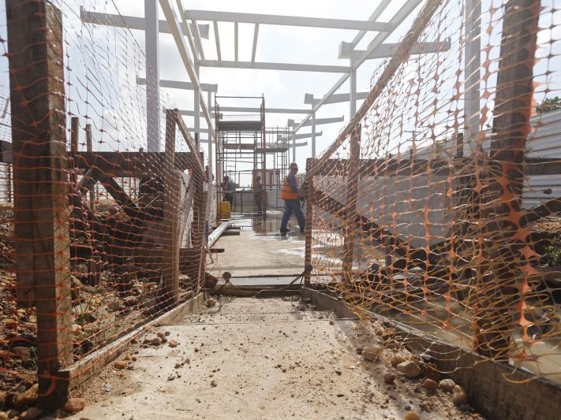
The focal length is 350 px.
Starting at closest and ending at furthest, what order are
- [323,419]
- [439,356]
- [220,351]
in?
[323,419], [439,356], [220,351]

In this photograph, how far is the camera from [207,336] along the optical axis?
2.44m

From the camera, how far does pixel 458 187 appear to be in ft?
7.22

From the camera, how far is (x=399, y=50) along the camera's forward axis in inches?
93.5

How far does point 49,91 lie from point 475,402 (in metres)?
2.40

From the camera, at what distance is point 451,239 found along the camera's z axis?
1.61m

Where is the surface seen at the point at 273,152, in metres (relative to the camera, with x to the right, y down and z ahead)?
(-0.39, -3.27, 19.84)

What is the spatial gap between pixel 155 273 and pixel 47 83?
3.35 meters

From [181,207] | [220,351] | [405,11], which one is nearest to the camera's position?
[220,351]

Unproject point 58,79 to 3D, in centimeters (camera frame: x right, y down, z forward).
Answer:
(-103, -61, 165)

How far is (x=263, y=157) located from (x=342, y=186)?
8879 millimetres

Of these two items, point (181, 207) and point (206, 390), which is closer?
point (206, 390)

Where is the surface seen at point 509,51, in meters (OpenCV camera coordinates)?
(0.93, -0.65, 1.40)

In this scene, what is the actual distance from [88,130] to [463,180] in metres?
3.56

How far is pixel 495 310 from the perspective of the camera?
1.42 metres

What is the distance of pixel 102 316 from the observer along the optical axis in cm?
245

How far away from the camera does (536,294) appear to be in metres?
1.38

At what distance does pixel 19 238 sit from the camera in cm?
160

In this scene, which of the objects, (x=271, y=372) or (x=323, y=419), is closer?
(x=323, y=419)

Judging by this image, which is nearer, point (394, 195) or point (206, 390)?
point (206, 390)

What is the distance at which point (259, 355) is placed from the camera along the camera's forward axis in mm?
2137

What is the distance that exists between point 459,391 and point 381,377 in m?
0.37

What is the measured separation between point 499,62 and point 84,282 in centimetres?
450
